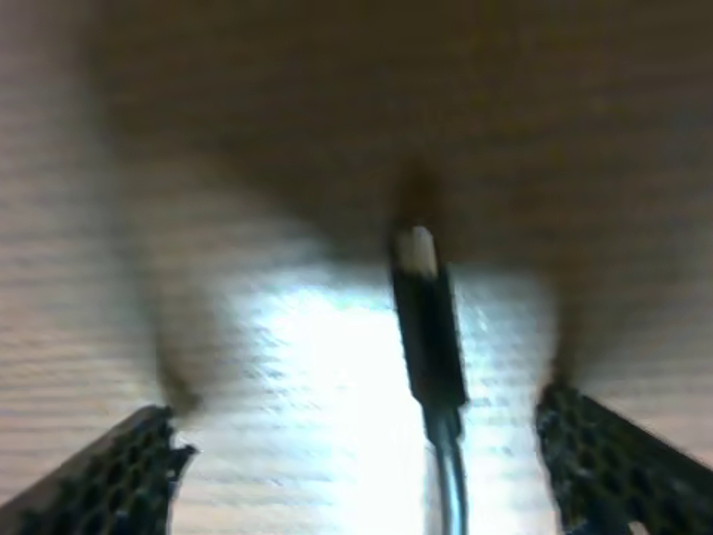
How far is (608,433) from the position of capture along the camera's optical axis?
7.7 centimetres

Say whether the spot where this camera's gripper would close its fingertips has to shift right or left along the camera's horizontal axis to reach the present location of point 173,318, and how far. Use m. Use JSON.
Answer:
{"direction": "left", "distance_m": 0.031}

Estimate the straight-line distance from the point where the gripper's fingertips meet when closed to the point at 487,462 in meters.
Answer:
0.034

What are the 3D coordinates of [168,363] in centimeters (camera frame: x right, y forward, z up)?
(-3.7, 9.4, -1.9)

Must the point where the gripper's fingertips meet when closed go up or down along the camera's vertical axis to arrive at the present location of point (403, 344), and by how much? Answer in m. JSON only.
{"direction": "up", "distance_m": 0.020}

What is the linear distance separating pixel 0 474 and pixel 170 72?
0.355 feet

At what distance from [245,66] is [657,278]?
74 mm

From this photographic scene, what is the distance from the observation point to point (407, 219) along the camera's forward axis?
0.078m

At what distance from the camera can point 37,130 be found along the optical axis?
7.2 centimetres

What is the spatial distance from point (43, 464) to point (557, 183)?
0.411 ft

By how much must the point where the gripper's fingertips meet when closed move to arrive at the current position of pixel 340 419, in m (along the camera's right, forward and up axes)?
(0.000, 0.005, 0.003)

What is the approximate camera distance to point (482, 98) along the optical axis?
68 mm

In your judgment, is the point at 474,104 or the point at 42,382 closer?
the point at 474,104

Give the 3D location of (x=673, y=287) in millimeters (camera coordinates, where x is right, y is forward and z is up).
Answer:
(53, 82, -3)

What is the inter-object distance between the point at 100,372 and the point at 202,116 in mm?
58

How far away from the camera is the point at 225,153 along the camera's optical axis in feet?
0.241

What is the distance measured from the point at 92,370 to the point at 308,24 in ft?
0.255

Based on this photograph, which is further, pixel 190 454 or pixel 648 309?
pixel 190 454

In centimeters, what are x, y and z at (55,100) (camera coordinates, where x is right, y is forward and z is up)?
(-4.5, 7.0, 2.5)

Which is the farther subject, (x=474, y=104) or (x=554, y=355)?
(x=554, y=355)

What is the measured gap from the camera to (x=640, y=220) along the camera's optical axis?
0.077 metres

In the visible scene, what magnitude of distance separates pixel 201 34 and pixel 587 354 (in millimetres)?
83

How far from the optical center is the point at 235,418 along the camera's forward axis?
10.1 cm

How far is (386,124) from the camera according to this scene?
7.0 cm

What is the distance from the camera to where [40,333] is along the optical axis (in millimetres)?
92
